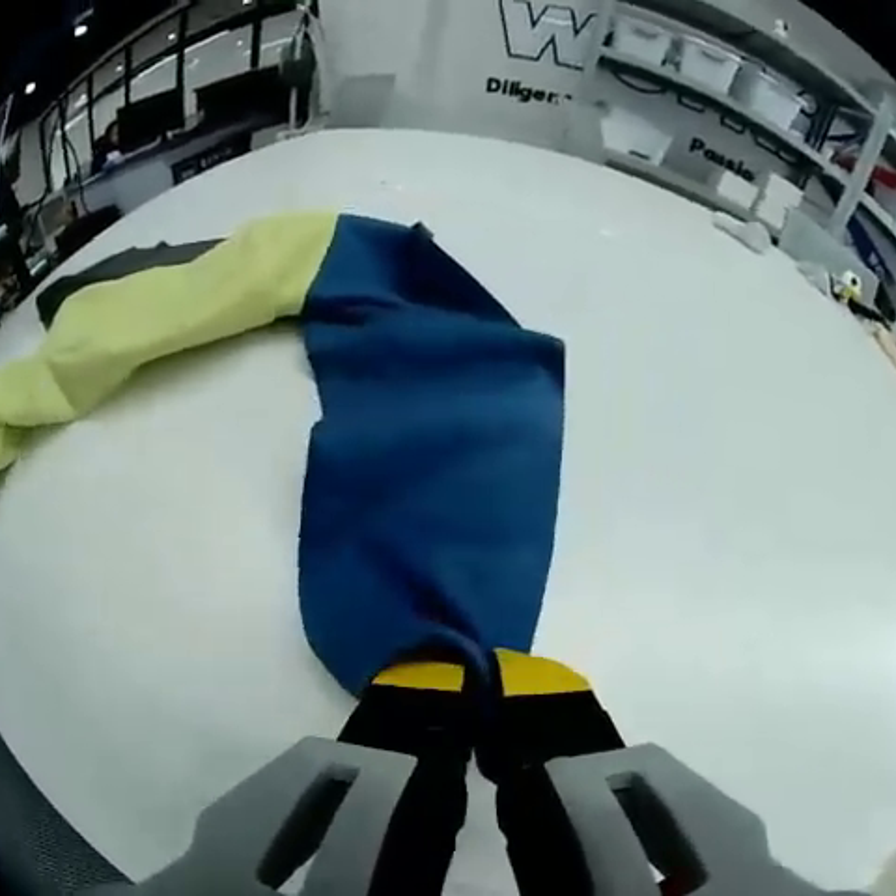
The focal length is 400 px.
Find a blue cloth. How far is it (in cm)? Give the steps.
Location: (435, 448)
Edge pixels: (308, 453), (558, 457)
Size in pixels = √((558 - 308)² + (457 - 453)²) = 250 px
True size ≈ 10.4 cm
Depth = focal length · true size / size in pixels = 400 · 10.4 / 250 = 16.6 cm
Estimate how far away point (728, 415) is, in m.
0.214
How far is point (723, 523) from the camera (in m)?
0.166
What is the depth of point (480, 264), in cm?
26.7
